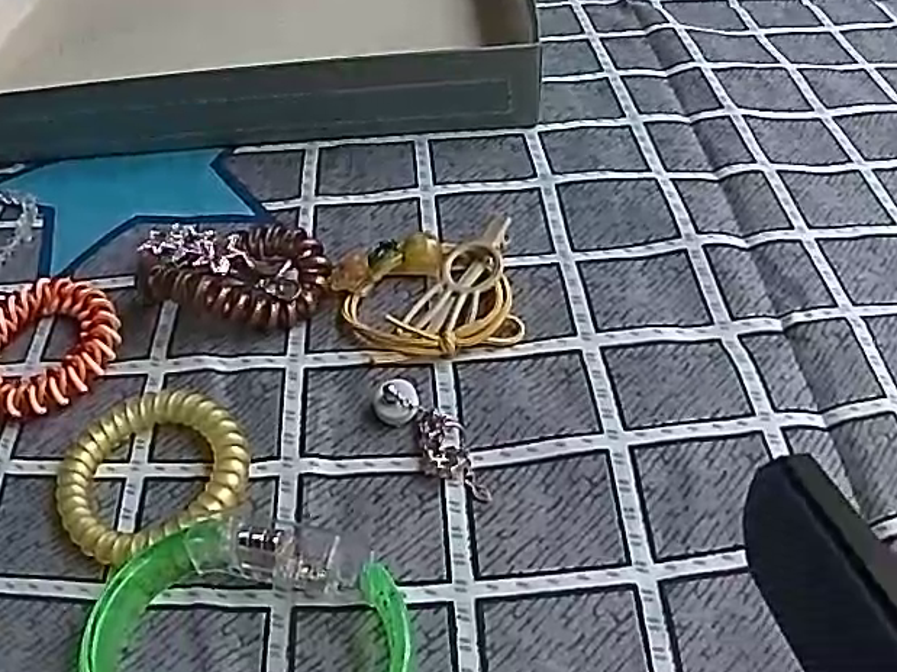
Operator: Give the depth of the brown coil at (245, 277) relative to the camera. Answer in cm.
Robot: 27.5
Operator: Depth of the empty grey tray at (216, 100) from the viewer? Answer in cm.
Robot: 34.6
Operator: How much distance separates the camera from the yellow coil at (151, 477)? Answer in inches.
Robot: 9.1
